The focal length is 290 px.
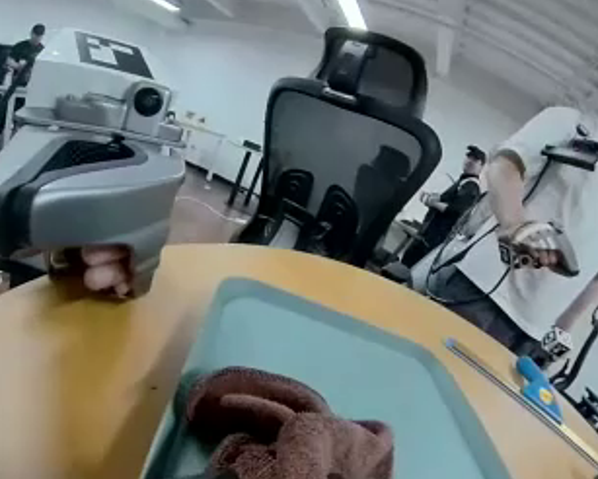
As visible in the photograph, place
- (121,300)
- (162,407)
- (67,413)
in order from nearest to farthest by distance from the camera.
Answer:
(67,413)
(162,407)
(121,300)

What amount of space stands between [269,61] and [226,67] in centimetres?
65.8

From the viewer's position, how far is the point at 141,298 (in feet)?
0.632

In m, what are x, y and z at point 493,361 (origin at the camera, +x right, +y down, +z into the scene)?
(0.333, 0.183, 0.415)

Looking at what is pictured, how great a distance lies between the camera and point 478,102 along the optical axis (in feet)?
10.996

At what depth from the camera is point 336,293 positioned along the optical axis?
14.31 inches

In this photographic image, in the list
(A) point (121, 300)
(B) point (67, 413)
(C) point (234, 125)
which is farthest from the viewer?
(C) point (234, 125)

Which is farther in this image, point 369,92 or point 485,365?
point 369,92

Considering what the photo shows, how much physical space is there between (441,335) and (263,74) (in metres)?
4.434

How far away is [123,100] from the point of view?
0.162m

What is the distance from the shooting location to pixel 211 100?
4.353 metres

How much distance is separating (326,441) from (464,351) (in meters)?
0.374

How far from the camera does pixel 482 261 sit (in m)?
0.767

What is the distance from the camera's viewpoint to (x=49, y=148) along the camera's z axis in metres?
0.117

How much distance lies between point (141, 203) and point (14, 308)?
0.357 ft

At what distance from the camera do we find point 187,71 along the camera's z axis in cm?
436.4

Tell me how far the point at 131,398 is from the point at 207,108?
4918mm

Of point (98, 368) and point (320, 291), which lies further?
point (320, 291)

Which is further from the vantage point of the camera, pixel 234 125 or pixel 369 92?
pixel 234 125

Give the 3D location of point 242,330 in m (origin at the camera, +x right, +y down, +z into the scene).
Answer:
(-0.043, 0.066, 0.209)

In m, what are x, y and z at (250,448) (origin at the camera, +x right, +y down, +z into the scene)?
(-0.018, 0.077, 0.090)

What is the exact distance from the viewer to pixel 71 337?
13.4cm

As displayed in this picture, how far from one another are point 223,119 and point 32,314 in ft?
15.387
